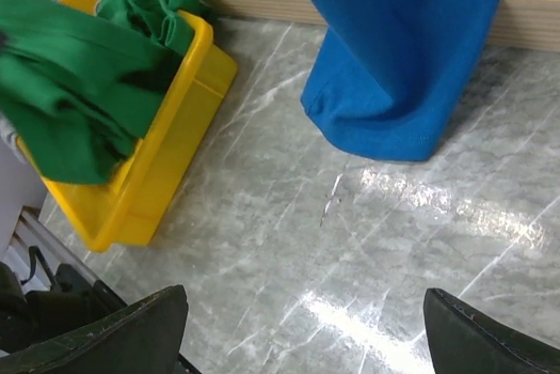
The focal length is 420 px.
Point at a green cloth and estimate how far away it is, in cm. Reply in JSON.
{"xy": [78, 80], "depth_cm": 33.2}
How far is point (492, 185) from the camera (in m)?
0.27
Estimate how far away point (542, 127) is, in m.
0.26
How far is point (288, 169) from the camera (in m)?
0.37
